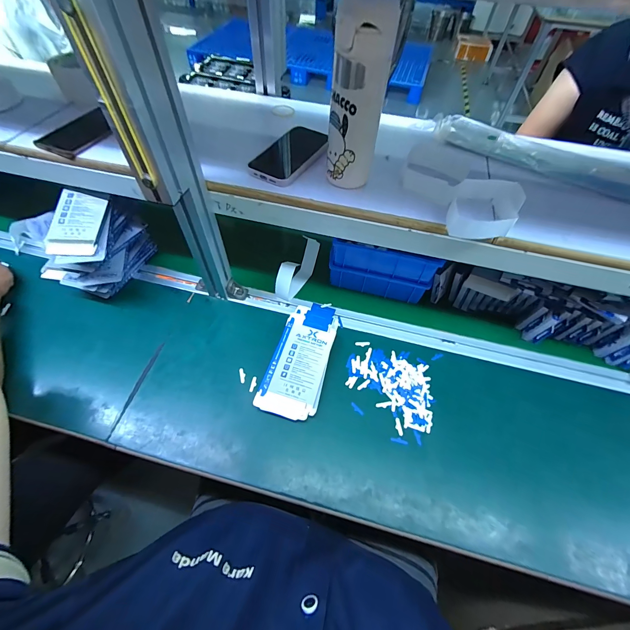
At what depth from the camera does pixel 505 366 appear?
0.555 meters

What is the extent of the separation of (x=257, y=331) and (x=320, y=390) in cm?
16.2

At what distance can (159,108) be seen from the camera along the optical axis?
0.326 m

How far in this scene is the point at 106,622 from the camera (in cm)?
18.0

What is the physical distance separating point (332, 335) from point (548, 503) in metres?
0.400

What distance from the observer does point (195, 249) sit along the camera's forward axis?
0.512 meters

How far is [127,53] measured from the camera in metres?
0.272

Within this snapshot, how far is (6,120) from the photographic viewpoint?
573 mm

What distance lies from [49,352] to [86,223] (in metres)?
0.245

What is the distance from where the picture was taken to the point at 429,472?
1.498 ft

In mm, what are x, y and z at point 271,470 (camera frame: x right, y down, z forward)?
(-64, 229, 451)

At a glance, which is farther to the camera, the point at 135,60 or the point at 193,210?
the point at 193,210

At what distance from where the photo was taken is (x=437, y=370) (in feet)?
1.770

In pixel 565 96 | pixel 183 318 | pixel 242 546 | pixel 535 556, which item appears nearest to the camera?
pixel 242 546

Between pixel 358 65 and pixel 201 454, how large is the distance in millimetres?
541

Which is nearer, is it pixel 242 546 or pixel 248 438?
pixel 242 546

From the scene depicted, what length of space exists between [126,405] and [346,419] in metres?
0.355

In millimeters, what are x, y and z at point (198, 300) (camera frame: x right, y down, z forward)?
(-232, -28, 608)

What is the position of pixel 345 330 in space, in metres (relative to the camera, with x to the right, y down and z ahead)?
(0.057, 0.029, 0.581)

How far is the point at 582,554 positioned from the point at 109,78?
76.4 centimetres

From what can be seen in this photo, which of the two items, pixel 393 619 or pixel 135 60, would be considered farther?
pixel 135 60

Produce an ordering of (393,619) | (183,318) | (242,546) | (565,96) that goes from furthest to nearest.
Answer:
(565,96), (183,318), (242,546), (393,619)

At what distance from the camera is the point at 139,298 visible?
61.9cm
